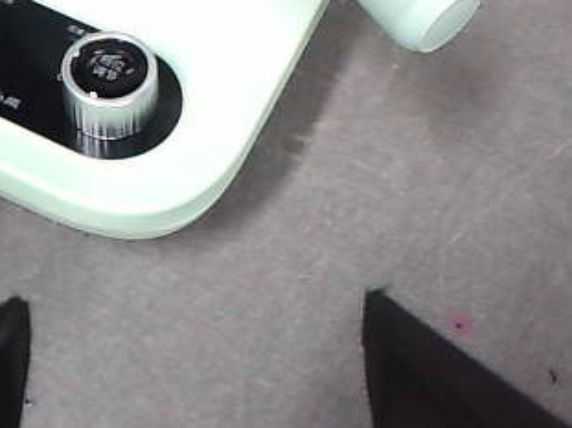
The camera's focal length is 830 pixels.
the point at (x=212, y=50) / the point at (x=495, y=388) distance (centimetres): 23.0
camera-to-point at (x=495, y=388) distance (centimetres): 9.8
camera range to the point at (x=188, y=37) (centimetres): 30.8
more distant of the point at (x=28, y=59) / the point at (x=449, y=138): point at (x=449, y=138)
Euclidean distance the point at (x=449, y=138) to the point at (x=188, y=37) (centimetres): 13.0
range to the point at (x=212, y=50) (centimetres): 30.7
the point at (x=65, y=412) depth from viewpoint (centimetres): 29.3
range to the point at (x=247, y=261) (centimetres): 33.0
